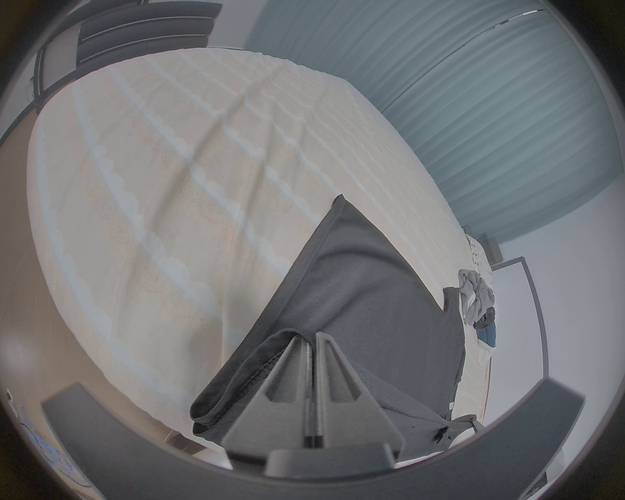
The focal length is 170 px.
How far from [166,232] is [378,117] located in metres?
1.007

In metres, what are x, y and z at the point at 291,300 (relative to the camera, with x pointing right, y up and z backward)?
(-0.018, -0.046, -0.153)

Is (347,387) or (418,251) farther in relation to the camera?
(418,251)

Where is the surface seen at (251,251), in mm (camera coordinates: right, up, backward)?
(-55, 0, -150)

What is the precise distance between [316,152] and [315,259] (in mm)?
190

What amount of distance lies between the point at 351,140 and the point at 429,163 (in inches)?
51.88

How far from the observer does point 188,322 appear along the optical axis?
104mm

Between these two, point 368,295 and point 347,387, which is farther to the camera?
point 368,295

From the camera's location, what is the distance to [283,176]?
20.0 cm

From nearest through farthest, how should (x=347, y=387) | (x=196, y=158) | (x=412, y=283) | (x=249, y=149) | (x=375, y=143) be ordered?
(x=347, y=387), (x=196, y=158), (x=249, y=149), (x=412, y=283), (x=375, y=143)

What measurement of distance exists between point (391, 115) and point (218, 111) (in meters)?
1.499

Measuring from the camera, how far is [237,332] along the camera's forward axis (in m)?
0.121

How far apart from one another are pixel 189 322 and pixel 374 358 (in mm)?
201

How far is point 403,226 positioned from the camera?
13.57 inches

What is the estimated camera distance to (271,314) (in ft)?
0.454

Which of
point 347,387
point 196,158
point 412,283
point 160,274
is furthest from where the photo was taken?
point 412,283

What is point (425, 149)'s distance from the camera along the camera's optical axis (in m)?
1.113

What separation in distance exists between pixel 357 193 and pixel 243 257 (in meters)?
0.222

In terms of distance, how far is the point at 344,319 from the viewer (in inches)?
6.88

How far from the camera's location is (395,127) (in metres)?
1.120

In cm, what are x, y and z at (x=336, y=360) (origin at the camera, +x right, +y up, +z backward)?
(1.1, -4.8, -6.6)

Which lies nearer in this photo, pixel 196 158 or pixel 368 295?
pixel 196 158

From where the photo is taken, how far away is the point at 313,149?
0.257 metres
